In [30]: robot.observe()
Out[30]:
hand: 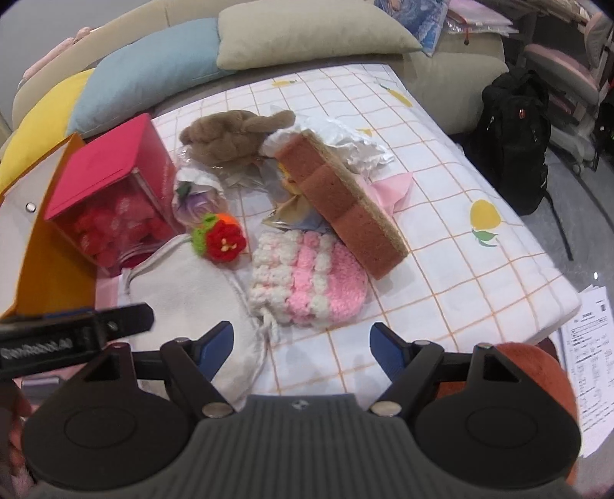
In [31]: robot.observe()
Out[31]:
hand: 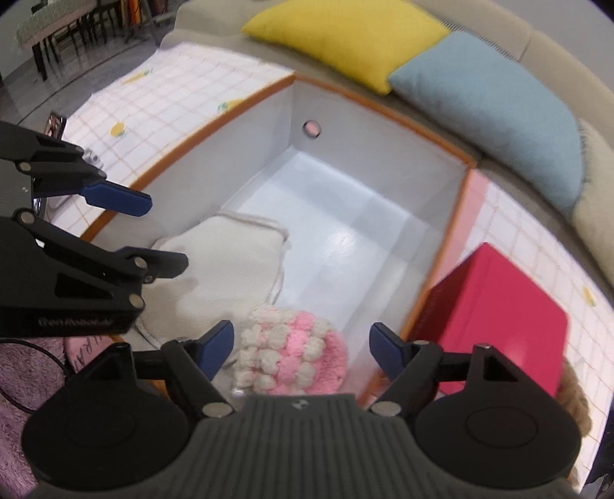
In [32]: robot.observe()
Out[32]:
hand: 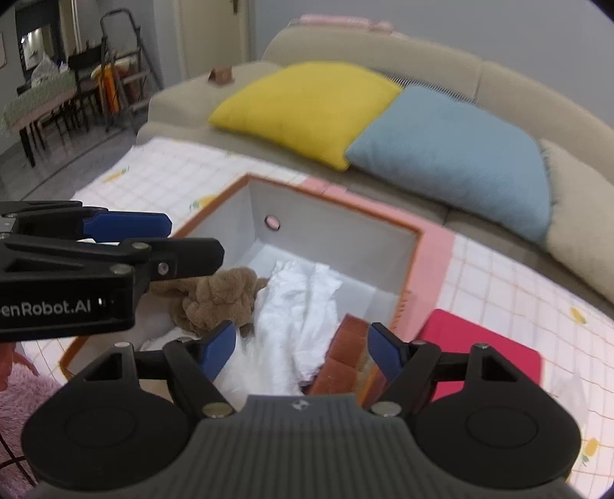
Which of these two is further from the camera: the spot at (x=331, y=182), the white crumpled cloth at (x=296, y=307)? spot at (x=331, y=182)
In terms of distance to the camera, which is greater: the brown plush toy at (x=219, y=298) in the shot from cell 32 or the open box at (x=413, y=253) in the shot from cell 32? open box
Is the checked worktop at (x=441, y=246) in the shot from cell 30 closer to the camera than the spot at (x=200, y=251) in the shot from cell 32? No.
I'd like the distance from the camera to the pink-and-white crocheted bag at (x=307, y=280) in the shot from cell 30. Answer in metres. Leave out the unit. 0.221
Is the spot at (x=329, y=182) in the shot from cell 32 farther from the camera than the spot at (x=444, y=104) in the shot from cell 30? No.
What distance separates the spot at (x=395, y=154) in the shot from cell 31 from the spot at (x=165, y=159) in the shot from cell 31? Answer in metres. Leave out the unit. 0.223
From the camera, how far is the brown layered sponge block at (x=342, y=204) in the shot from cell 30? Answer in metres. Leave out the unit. 0.190
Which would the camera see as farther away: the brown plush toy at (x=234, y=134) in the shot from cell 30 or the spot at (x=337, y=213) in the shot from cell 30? brown plush toy at (x=234, y=134) in the shot from cell 30
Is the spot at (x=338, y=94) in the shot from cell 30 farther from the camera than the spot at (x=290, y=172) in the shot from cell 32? No.
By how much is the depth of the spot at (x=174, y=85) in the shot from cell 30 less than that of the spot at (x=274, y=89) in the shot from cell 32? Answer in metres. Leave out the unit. 0.141
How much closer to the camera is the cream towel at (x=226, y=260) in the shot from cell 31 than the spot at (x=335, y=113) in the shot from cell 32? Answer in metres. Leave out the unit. 0.288
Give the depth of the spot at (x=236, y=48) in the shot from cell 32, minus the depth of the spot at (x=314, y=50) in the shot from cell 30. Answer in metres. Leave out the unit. 1.848
